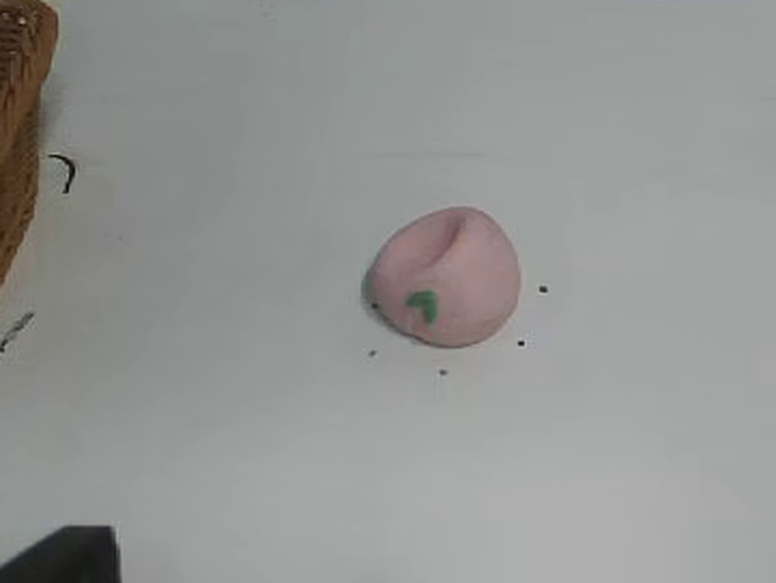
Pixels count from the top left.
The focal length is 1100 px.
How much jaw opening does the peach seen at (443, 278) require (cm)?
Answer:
Around 6.3 centimetres, I'd say.
